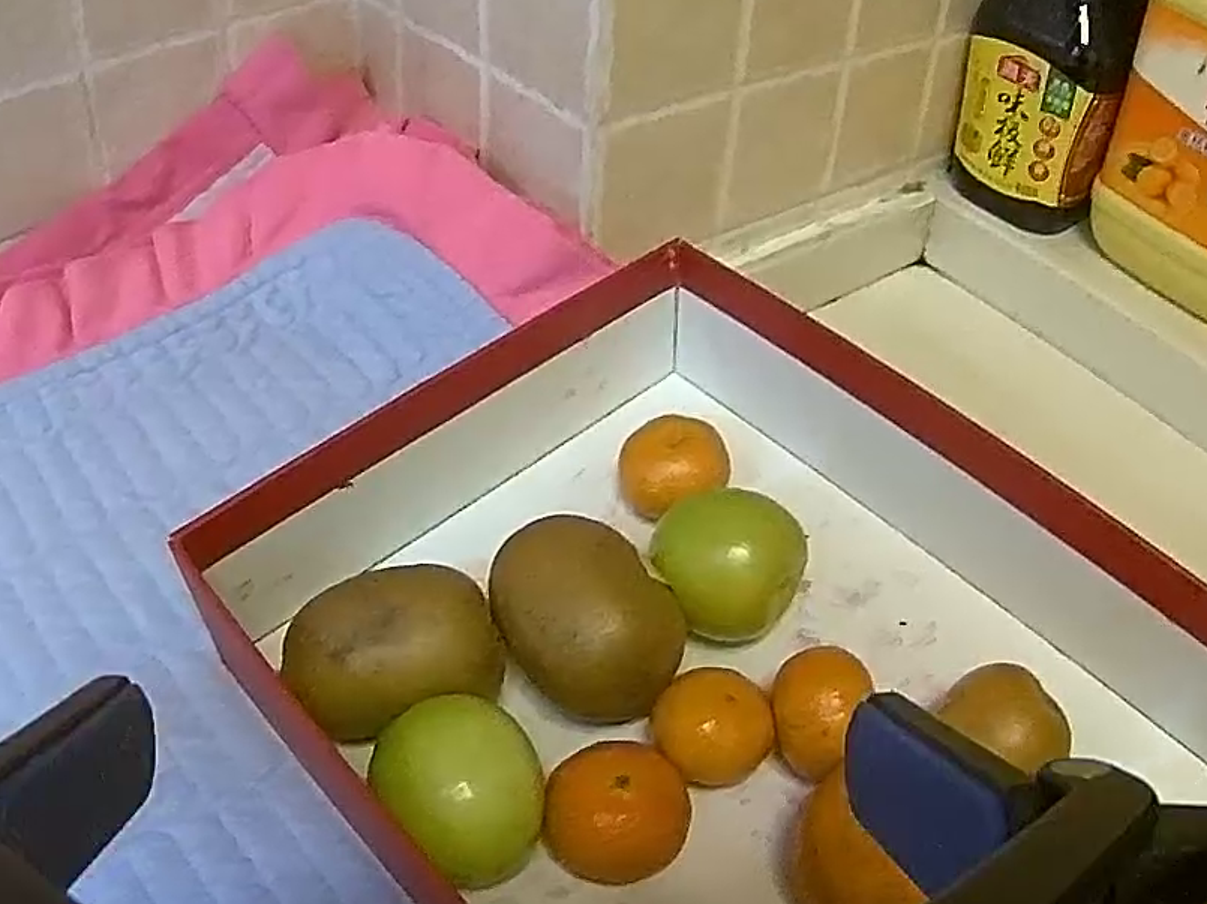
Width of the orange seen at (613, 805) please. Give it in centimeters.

Approximately 4.2cm

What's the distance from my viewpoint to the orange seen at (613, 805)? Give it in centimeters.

Approximately 30.0cm

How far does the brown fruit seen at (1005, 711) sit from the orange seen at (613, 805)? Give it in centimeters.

Approximately 11.8cm

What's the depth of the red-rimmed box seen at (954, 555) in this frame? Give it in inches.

Approximately 15.0in

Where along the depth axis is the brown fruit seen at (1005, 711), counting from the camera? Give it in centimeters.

Approximately 29.9cm

